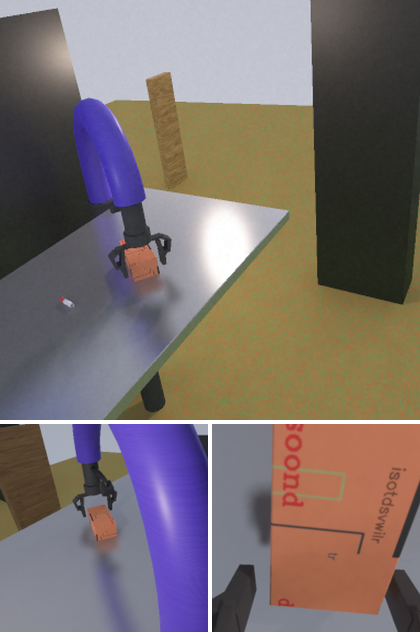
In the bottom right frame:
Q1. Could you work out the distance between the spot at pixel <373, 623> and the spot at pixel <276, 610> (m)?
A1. 0.087 metres.

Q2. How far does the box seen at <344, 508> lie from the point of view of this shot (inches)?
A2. 3.8 inches.

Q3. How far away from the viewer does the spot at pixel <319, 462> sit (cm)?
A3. 8.8 centimetres.

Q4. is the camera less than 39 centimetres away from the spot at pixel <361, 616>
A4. Yes.

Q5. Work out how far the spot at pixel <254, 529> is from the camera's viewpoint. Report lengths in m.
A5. 0.158 metres.

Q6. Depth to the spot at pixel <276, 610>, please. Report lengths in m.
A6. 0.200 metres.

